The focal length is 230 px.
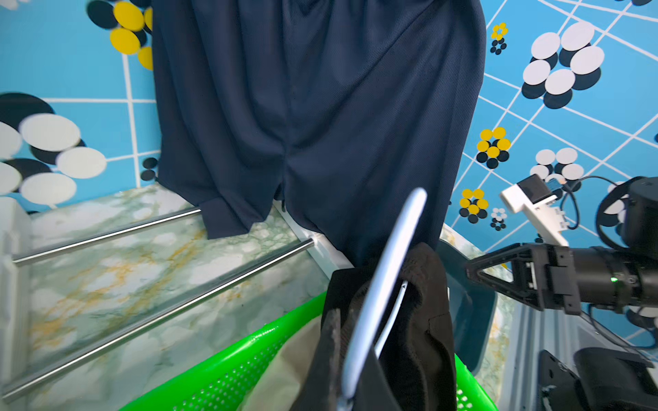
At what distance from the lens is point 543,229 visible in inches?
11.11

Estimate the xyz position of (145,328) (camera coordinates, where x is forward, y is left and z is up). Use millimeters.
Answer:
(310, 262, -171)

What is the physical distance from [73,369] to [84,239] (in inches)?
7.07

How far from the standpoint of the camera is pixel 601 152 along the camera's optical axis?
480 millimetres

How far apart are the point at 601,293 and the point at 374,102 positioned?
0.312m

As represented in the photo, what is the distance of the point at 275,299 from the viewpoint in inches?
15.26

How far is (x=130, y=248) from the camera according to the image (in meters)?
0.376

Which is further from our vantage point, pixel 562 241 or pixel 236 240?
pixel 236 240

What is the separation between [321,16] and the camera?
0.249 meters

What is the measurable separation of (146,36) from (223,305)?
0.413 meters

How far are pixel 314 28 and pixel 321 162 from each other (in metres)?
0.154

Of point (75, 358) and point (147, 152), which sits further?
point (147, 152)

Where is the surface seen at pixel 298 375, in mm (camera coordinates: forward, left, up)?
(236, 43, -175)

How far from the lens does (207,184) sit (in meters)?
0.449

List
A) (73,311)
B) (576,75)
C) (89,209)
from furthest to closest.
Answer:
1. (576,75)
2. (89,209)
3. (73,311)

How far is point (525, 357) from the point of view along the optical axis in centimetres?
44.7

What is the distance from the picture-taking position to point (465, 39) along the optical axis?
0.231 metres
